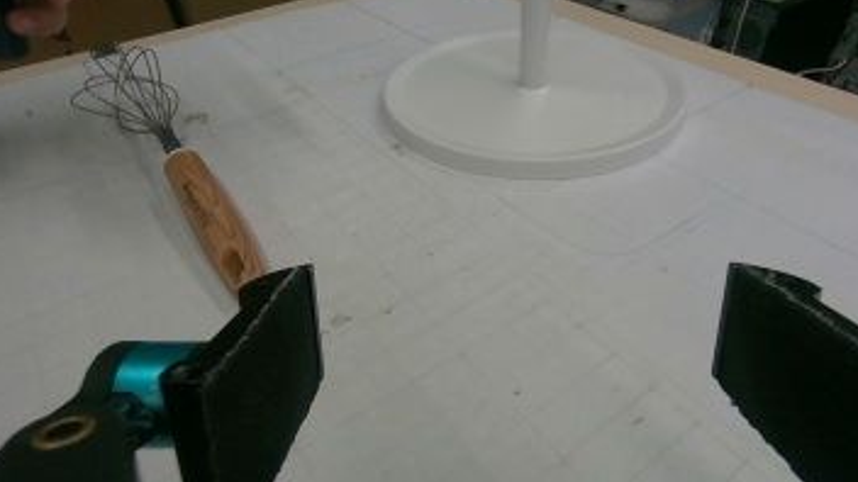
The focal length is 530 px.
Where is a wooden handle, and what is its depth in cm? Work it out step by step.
Position in the image: (225, 237)
Edges: (193, 229), (235, 204)
Size in the image = √((235 - 193)² + (229 - 204)²) = 49 px
Real size ≈ 2.3 cm
Depth = focal length × real size / size in the image = 530 × 2.3 / 49 = 24.9 cm
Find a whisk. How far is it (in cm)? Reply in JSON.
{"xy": [127, 96], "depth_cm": 40.8}
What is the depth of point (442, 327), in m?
0.22
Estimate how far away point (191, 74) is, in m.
0.43
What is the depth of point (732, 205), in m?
0.28
